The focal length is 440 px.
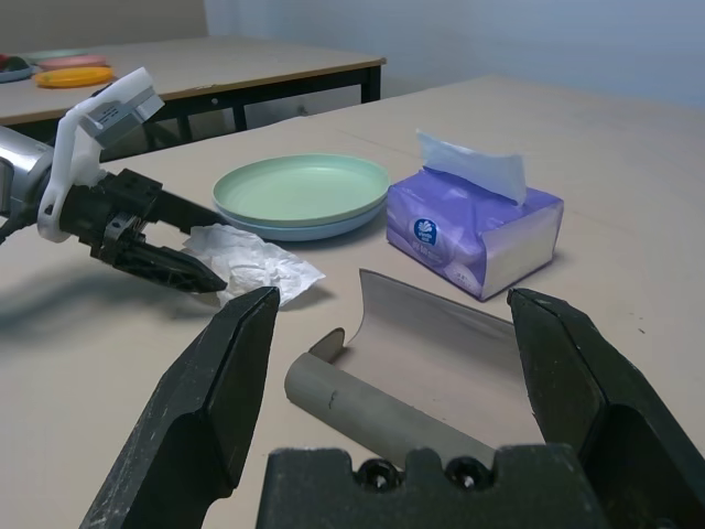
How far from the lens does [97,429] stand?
24.2 cm

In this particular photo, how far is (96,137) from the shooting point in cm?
28.2

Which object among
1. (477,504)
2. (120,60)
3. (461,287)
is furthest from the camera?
(120,60)

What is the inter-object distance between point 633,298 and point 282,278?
27.6cm

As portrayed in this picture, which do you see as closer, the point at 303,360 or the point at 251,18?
the point at 303,360

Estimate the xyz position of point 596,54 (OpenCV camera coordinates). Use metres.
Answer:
(0.721, -0.601, 1.244)

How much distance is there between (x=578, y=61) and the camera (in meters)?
1.289

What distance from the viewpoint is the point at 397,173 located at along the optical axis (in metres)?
0.565

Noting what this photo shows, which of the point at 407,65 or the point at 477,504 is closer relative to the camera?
the point at 477,504

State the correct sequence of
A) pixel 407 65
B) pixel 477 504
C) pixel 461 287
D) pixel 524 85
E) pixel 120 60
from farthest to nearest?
pixel 407 65, pixel 120 60, pixel 524 85, pixel 461 287, pixel 477 504

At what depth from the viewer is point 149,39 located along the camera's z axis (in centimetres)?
203.7

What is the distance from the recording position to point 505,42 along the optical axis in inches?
56.58

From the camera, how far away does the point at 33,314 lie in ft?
1.075

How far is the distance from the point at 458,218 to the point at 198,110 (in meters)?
1.006

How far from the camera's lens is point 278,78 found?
1.237 m

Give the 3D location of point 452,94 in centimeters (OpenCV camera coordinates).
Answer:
(23.8, -38.2, 98.3)

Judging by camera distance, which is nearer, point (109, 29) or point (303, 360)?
point (303, 360)

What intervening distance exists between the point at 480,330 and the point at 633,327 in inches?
5.58

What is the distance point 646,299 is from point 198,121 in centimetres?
151.9

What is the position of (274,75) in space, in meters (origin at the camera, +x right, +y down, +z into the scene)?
(-0.207, -0.533, 1.232)

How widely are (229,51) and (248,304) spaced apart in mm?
1795

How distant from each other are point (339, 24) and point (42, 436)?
201.9 centimetres

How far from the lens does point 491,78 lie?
1.149 metres
